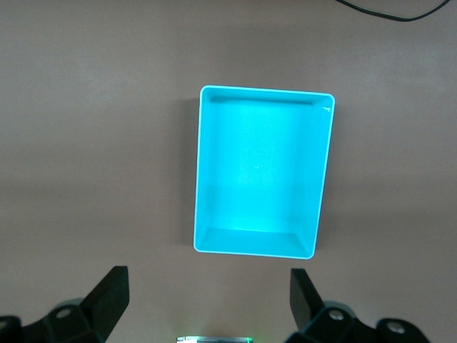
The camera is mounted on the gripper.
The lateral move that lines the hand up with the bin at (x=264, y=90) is 7.4cm right.
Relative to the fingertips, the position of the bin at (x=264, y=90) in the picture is higher.
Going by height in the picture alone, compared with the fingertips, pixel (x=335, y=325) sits lower.
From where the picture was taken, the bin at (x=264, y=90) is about 48.6cm away.
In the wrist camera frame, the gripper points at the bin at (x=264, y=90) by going up.
